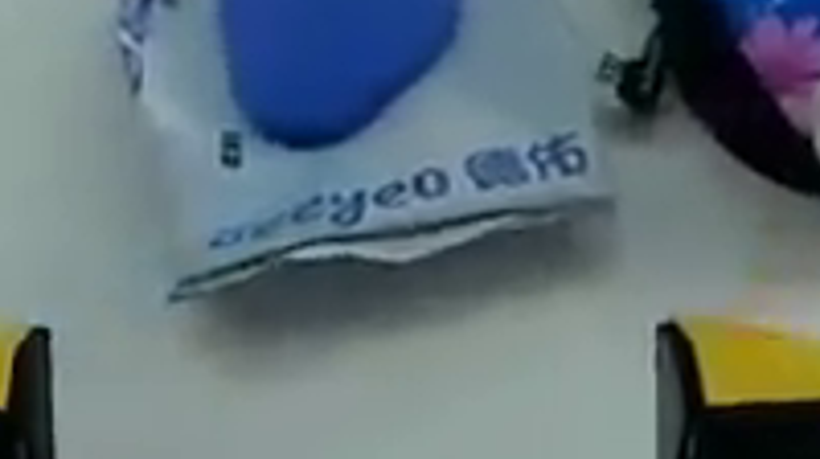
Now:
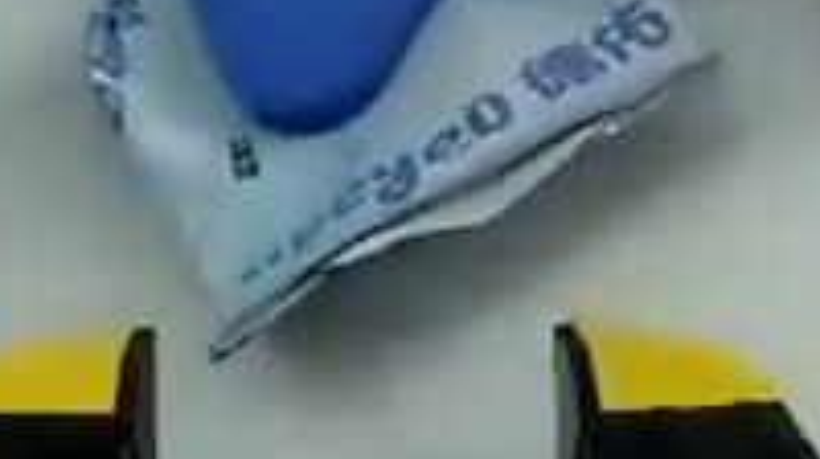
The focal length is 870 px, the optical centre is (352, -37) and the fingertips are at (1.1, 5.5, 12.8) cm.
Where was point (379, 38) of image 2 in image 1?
[363, 92]
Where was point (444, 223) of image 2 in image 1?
[373, 254]
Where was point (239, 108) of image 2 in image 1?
[237, 108]
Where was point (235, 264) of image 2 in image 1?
[205, 232]
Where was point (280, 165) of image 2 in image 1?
[259, 165]
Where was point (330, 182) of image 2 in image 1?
[295, 192]
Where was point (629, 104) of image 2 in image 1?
[536, 210]
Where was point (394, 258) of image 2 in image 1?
[329, 268]
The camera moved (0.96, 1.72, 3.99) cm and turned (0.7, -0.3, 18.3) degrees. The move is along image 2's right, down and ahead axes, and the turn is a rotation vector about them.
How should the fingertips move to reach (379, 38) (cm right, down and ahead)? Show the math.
Same point in image 1: (363, 92)
Lens distortion: small
Corrected for the turn = (363, 92) rotated by (-0.7, 0.3, -18.3) degrees = (409, 92)
Shift in y = 92 - 38 = 54 px
Pixels from centre = 92 - (-37) = 129 px
Depth = (focal length × move down - pixels from centre × move ahead) / shift = (870 × 1.72 - 129 × 3.99) / 54 = (1496.4 - 514.71) / 54 = 981.69 / 54 = 18.2 cm
Right of the camera = (x - centre x) × depth / focal length = (379 - 352) × 18.2 / 870 = 0.6 cm
Down from the camera = (y - centre y) × depth / focal length = (38 - (-37)) × 18.2 / 870 = 1.6 cm
Offset = (right, down, depth) - fingertips = (0.6, 1.6, 18.2) - (1.1, 5.5, 12.8) = (-0.5, -3.9, 5.4) cm
If I closed now, would that point be between the fingertips? no
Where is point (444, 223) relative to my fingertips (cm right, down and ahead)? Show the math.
Same point in image 1: (373, 254)
Lens distortion: too large to triangulate
Depth by eye ≈ 13.4 cm
Right of the camera ≈ 1.5 cm
Down from the camera ≈ 4.2 cm
Offset = (right, down, depth) - fingertips = (1.5, 4.2, 13.4) - (1.1, 5.5, 12.8) = (0.4, -1.3, 0.6) cm
If I closed now, would that point be between the fingertips? maybe
